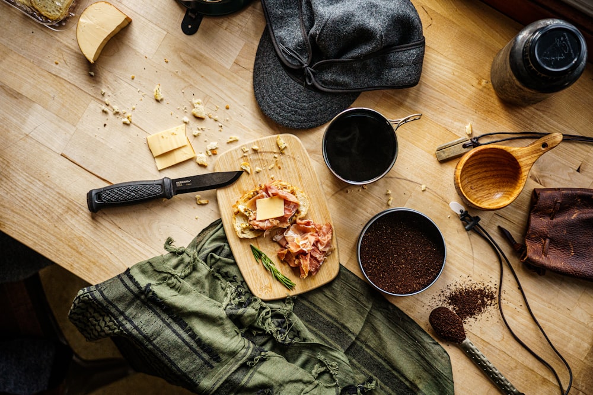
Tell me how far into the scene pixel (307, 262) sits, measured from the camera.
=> 66.3cm.
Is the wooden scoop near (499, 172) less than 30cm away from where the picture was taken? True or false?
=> False.
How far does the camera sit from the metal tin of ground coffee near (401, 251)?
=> 67.7cm.
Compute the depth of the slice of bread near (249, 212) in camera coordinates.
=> 66.7cm.
